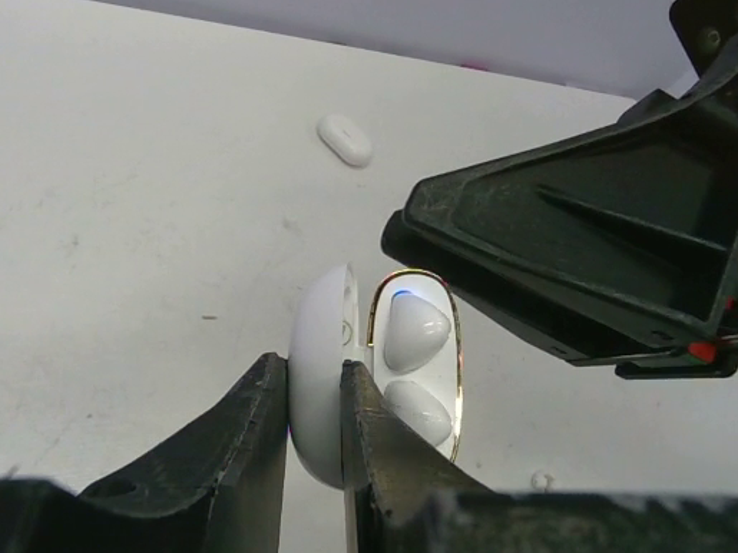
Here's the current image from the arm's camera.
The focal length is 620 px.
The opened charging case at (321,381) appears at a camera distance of 5.4 in.
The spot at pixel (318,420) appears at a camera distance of 5.3 in.
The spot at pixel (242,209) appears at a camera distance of 22.9 in.
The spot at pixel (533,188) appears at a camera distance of 6.7 in.
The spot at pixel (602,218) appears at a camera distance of 6.6 in.
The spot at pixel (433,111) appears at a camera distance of 30.3 in.
